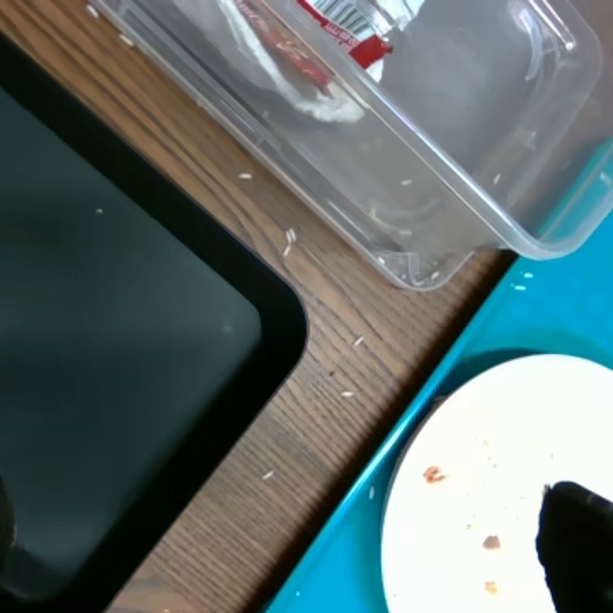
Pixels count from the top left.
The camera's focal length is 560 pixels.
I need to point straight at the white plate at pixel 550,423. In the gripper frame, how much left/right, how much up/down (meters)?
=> 0.149 meters to the right, 0.116 meters down.
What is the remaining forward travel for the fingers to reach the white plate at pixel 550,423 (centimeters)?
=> 17.1 centimeters.
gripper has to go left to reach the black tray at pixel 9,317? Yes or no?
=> Yes.
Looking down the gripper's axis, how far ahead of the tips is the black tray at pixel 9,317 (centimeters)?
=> 14.2 centimeters.
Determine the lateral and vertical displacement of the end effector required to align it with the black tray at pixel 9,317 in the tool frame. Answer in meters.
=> 0.116 meters to the left, 0.037 meters down.
